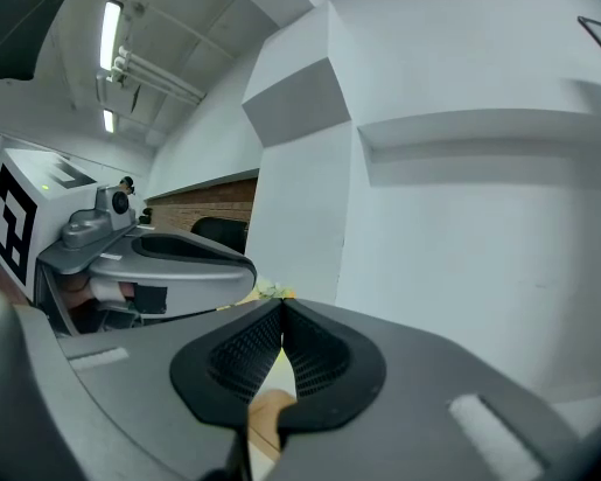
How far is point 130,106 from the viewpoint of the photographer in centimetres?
182.0

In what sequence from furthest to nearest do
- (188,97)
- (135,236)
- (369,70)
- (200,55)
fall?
(188,97) > (200,55) > (369,70) > (135,236)

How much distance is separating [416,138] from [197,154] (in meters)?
1.694

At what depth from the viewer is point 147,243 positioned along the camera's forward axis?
0.106m

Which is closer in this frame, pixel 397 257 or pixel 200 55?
pixel 397 257

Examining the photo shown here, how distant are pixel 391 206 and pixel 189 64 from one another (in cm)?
285.0

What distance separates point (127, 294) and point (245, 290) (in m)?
0.071

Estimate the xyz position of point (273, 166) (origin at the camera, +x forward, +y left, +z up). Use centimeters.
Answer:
(65.1, 10.5, 29.4)

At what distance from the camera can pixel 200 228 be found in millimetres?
908

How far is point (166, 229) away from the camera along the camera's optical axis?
130 millimetres

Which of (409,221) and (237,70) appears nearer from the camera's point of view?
(409,221)

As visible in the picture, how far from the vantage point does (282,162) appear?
622 millimetres

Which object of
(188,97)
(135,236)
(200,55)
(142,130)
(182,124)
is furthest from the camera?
(142,130)

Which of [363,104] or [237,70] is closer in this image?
[363,104]

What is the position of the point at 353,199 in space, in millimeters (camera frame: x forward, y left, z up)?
(491, -153, 116)

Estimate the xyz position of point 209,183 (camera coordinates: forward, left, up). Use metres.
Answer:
(1.210, 0.711, 0.430)

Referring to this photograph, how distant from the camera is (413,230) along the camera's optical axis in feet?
1.713

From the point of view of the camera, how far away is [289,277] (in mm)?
553

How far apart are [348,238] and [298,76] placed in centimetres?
52.9

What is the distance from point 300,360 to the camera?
96mm

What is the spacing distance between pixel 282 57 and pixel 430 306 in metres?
1.008

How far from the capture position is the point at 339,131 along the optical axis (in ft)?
1.616

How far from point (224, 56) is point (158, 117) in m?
2.232
